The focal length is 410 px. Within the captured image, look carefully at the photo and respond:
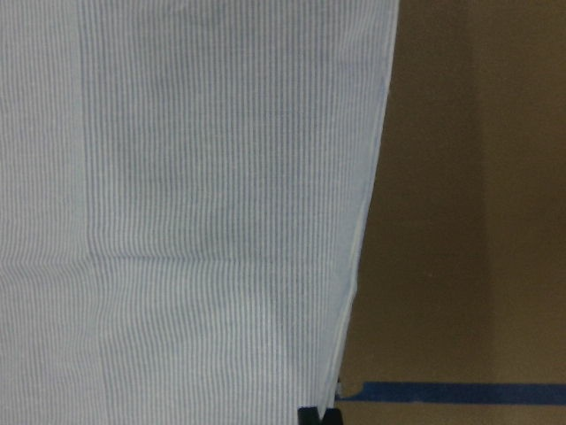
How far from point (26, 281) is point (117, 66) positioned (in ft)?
0.390

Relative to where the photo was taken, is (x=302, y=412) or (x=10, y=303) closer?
(x=302, y=412)

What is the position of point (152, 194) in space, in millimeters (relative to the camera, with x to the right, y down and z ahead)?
(-63, -8, 197)

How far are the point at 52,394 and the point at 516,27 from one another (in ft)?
0.935

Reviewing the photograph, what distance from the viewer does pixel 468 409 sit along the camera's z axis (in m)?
0.187

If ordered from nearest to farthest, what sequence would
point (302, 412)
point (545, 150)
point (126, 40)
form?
point (302, 412), point (545, 150), point (126, 40)

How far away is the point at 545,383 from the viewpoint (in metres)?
0.181

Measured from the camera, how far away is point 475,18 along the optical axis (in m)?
0.173

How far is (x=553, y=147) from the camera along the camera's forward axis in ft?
0.567

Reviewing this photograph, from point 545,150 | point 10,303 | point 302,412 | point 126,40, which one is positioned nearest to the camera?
point 302,412

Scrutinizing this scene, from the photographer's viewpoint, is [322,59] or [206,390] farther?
[206,390]

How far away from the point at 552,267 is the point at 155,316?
18.4 cm

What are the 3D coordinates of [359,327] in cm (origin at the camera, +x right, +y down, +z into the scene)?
(3.5, 5.4, 19.1)

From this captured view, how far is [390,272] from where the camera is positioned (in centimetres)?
18.7

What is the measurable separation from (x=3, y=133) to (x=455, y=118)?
0.218m

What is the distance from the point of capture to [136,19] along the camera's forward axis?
0.628 feet

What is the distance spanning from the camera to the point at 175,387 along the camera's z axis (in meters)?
0.205

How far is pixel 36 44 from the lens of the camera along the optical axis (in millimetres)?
200

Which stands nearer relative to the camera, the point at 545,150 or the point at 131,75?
the point at 545,150

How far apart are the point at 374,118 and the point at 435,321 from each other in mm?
96

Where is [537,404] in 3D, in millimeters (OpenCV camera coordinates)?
(113, 86, 182)

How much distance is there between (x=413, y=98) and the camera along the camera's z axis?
179 mm

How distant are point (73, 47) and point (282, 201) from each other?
0.410 feet
